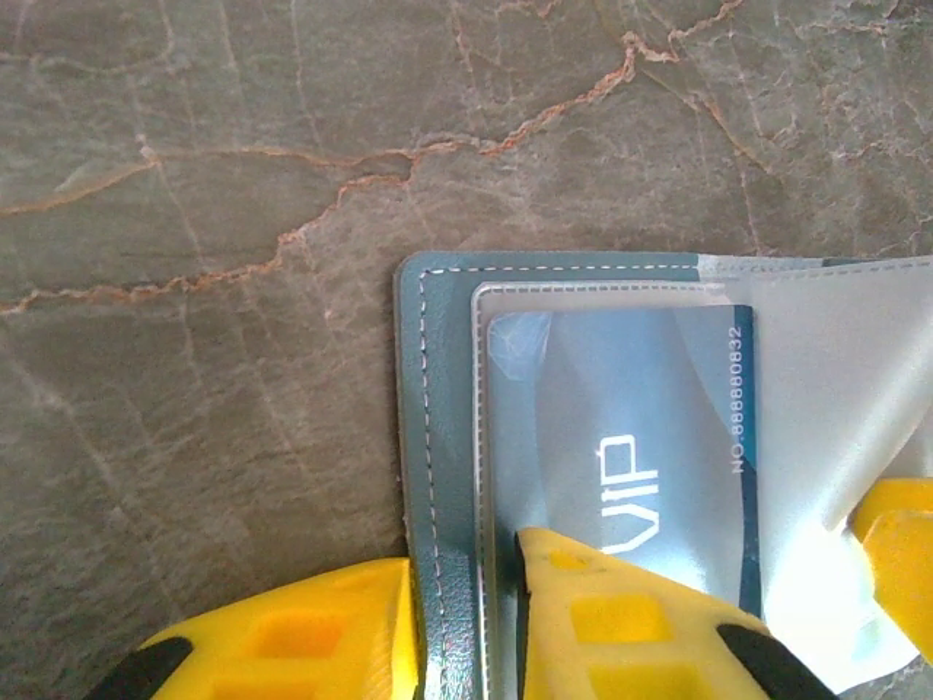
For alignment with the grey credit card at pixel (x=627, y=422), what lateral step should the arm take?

right by 1 inch

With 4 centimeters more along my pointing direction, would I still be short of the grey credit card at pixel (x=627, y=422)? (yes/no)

no

